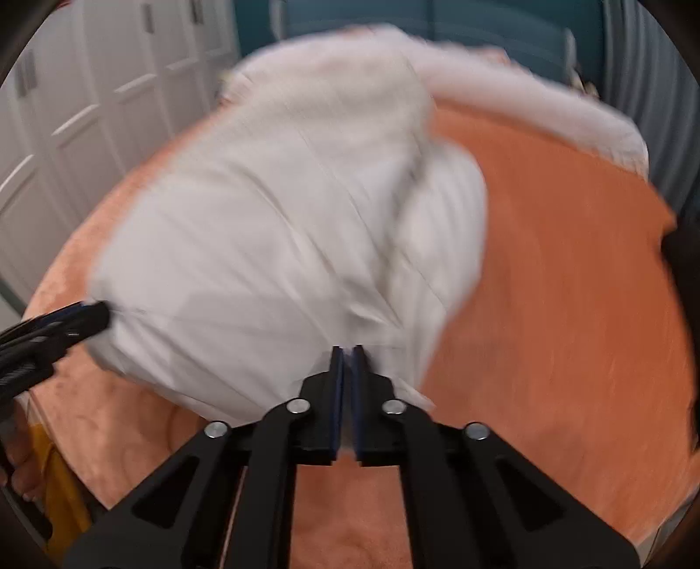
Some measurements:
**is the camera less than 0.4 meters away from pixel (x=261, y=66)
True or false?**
False

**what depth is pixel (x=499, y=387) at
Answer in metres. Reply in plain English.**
It's roughly 0.171 meters from the lens.

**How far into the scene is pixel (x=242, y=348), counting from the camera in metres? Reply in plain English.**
Depth: 0.107 meters.

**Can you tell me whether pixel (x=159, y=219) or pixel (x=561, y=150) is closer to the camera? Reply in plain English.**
The nearer one is pixel (x=159, y=219).

